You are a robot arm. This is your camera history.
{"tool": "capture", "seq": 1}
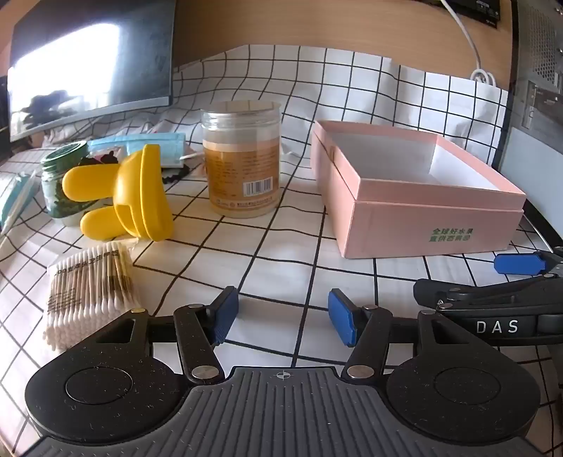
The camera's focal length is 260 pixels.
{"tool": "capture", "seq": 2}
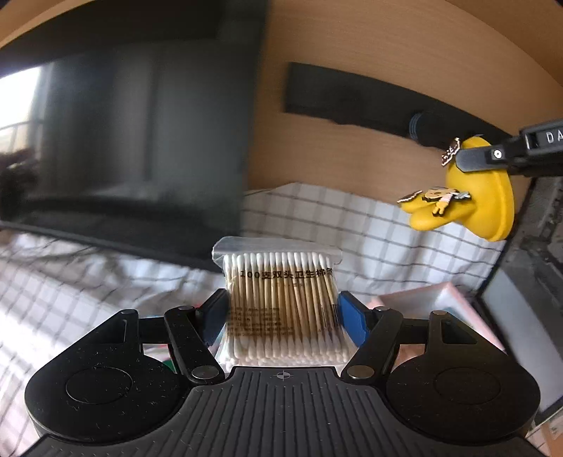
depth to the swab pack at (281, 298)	0.131 m.
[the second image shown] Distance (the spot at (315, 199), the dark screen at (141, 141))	0.292 m.
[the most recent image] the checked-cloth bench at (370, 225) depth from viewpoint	0.455 m.
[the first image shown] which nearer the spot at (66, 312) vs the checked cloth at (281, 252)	The spot at (66, 312).
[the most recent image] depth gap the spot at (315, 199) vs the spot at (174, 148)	0.151 m.
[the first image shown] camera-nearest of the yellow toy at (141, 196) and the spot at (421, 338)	The spot at (421, 338).
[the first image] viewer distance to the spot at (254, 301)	0.169 m.
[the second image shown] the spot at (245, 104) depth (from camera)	0.274 m.
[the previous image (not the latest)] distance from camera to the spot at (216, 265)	0.198 m.
